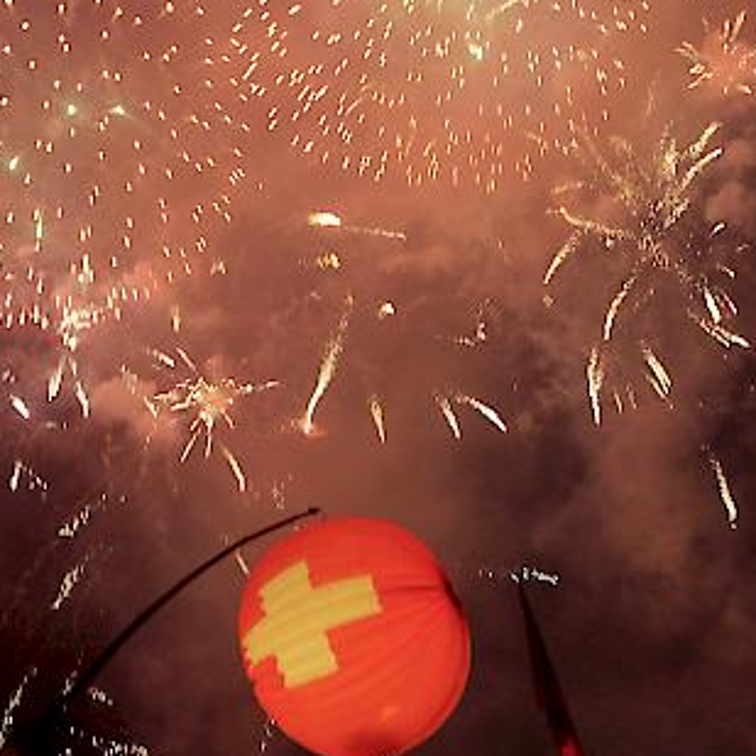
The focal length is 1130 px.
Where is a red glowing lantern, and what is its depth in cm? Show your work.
Position in the image: (353, 639)
Opposite edges: (302, 529), (404, 749)
Apparent size = sqrt((404 - 302)**2 + (749 - 529)**2) = 242 px
Actual size ~ 25.9 cm
Distance = focal length * actual size / apparent size = 1130 * 25.9 / 242 = 120.9 cm
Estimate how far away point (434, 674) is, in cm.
121.8
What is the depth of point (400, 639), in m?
1.194
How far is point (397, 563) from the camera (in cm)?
121.9
